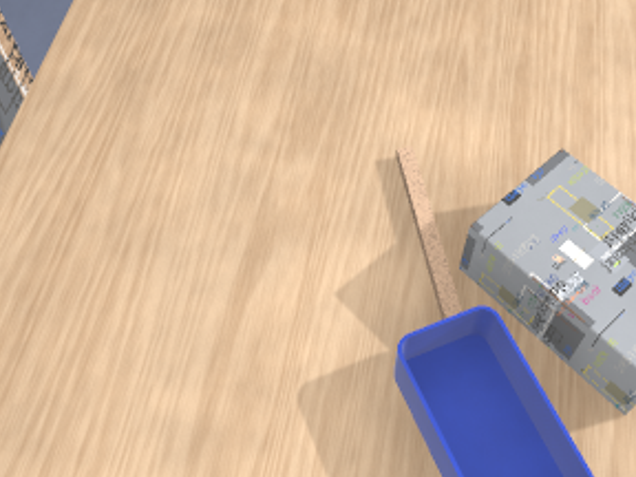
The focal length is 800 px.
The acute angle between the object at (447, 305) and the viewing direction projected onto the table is 8°.
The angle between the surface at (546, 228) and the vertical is 90°.
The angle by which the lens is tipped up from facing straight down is 31°.
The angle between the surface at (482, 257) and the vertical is 0°.
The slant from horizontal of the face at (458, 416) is 0°.
